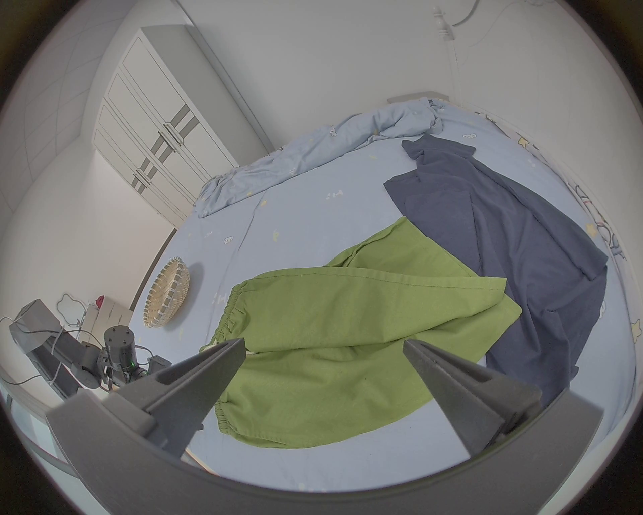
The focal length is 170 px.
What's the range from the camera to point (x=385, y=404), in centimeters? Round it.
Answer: 17 centimeters
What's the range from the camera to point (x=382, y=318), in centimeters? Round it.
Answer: 22 centimeters
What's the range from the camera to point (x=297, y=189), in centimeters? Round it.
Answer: 59 centimeters
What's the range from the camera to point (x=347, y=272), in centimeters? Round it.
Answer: 28 centimeters
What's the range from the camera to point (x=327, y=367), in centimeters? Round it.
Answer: 20 centimeters
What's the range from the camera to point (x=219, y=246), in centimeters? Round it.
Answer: 59 centimeters
